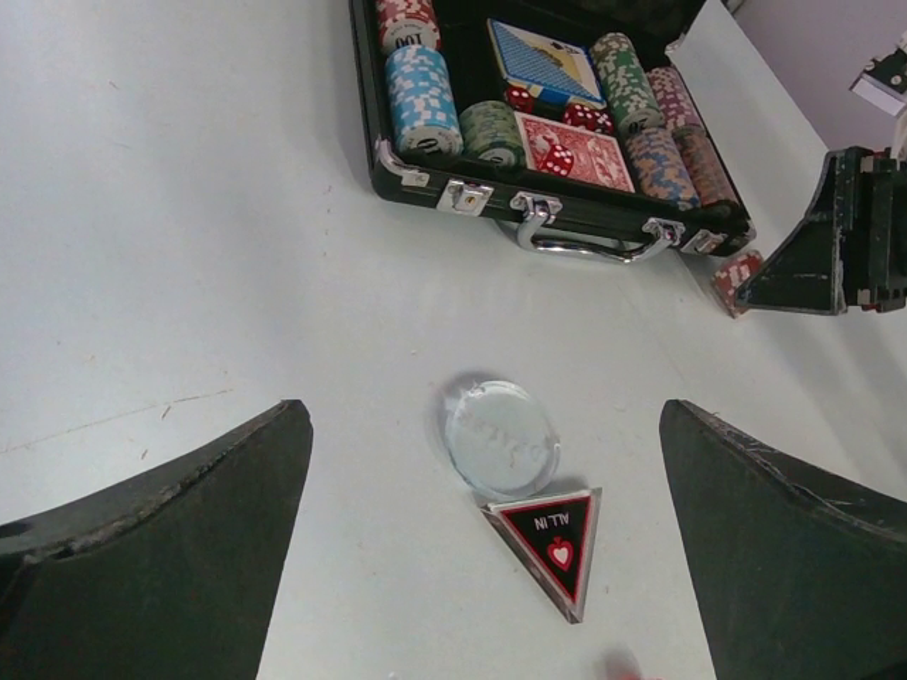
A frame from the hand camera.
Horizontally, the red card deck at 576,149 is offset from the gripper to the right.
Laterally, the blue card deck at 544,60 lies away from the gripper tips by two inches to the right.
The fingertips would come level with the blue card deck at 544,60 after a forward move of fifteen inches.
